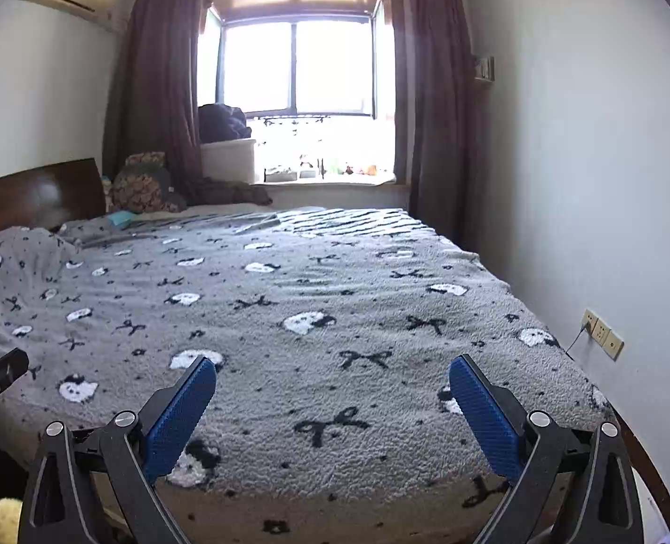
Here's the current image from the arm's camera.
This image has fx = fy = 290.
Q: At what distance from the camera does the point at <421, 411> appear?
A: 0.33 meters
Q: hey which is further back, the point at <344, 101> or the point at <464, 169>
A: the point at <344, 101>
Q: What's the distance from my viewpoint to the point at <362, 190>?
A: 1.84 meters
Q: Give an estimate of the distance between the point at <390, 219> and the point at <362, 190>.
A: 0.62 meters
